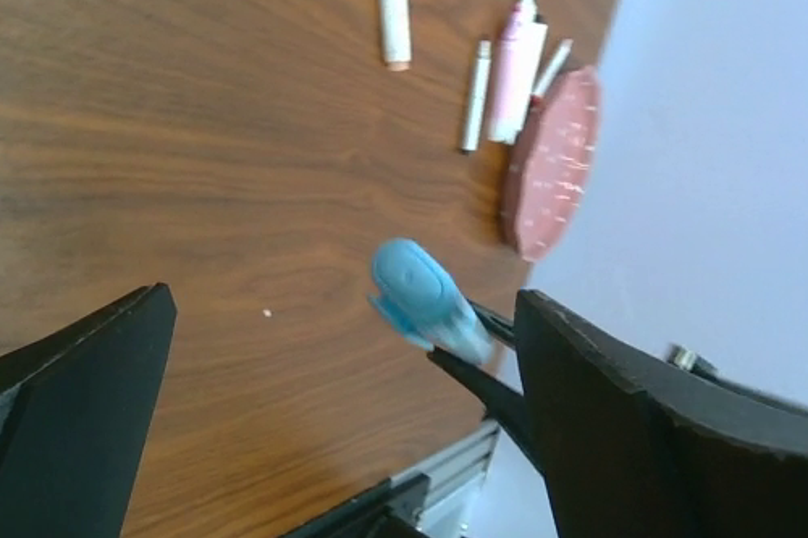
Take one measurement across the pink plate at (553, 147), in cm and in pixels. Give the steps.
Actual span: about 18.2 cm
Edges: (526, 259), (573, 71)
Span in the image = sqrt((573 - 526)^2 + (259 - 71)^2) = 194 px
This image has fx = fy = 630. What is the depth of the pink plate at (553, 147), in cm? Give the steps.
Distance = focal length * actual span / span in the image = 630 * 18.2 / 194 = 59.1 cm
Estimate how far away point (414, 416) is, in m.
0.549
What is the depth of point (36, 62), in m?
0.199
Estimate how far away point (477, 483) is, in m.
0.763
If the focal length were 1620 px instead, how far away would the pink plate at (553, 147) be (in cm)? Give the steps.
Distance = focal length * actual span / span in the image = 1620 * 18.2 / 194 = 152.0 cm
